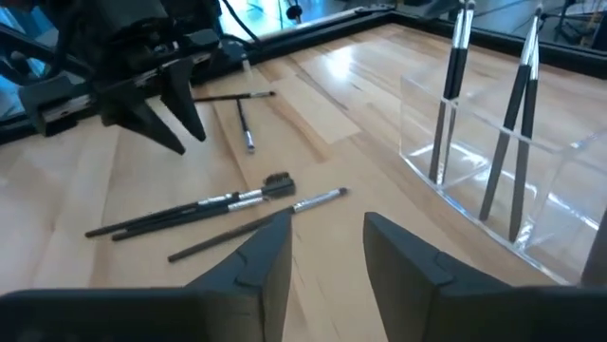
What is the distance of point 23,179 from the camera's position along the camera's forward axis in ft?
1.23

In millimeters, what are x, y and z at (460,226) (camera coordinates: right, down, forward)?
(113, 37, 217)

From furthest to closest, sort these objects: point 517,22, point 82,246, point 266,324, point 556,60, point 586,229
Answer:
point 517,22 > point 556,60 > point 82,246 > point 586,229 > point 266,324

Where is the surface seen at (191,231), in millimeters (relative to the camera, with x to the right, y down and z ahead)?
(-92, 48, 259)

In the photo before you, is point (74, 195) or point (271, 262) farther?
point (74, 195)

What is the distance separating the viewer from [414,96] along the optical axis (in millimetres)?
237

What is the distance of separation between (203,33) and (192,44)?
0.02 meters

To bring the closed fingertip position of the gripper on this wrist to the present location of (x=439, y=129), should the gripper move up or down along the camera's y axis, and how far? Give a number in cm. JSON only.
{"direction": "up", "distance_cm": 5.1}

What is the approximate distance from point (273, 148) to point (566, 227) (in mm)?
251

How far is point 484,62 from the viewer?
0.41m

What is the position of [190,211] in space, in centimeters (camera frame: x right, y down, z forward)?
(-9.8, 3.3, 27.3)

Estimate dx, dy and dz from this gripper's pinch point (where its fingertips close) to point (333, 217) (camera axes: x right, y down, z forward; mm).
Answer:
(15, 16, 135)

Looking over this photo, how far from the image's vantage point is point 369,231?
0.10 metres

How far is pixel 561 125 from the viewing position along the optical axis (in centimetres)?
28.1

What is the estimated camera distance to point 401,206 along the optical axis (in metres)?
0.24

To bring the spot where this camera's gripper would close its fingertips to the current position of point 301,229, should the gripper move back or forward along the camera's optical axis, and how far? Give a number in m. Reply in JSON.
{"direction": "forward", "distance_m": 0.131}

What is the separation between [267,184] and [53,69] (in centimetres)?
19.7

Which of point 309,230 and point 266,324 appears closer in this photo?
point 266,324

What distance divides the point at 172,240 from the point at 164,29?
0.623 feet

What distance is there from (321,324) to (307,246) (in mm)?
58

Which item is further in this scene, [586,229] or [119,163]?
[119,163]

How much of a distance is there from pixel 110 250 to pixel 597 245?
0.33 meters

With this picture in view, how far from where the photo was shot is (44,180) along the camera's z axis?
36.7 cm

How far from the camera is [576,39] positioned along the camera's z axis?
2101mm

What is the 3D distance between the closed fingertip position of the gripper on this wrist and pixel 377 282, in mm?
26

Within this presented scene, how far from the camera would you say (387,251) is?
3.30 inches

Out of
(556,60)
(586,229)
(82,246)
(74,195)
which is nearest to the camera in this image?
(586,229)
